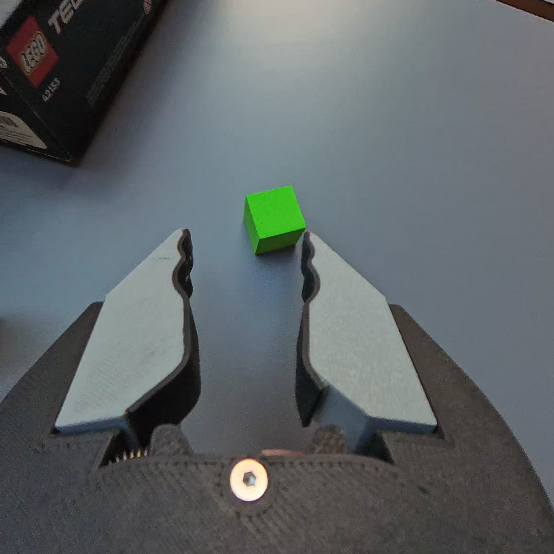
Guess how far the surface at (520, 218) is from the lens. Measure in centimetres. About 20.9 centimetres.
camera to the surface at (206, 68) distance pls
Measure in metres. Somewhere near 0.204 metres.
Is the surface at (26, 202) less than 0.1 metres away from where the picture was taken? nope
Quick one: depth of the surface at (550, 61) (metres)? The camera is 0.246 metres from the surface at (550, 61).
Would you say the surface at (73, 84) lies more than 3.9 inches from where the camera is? yep
